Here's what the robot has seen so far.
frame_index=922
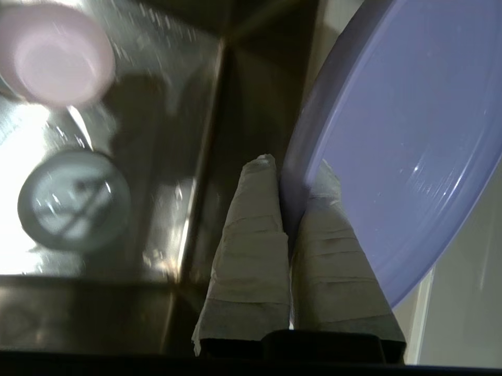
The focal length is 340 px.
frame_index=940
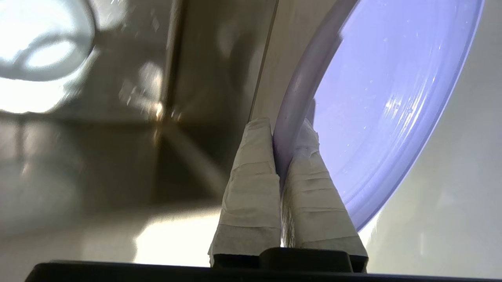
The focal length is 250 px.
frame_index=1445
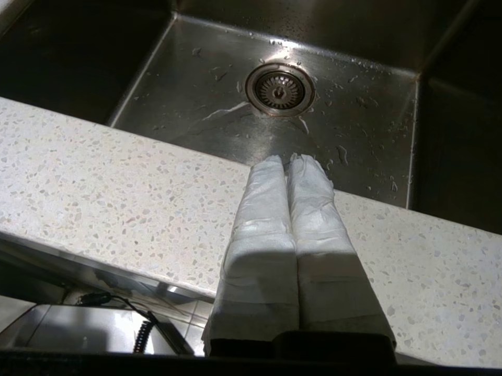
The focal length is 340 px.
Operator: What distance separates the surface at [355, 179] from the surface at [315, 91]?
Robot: 174 mm
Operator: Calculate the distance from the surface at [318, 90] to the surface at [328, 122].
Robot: 66 mm
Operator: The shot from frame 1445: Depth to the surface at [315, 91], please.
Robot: 575 mm
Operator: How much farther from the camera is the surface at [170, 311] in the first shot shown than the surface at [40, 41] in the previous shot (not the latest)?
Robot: 184 mm
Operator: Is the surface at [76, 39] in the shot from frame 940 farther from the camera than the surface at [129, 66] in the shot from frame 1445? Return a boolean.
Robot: false
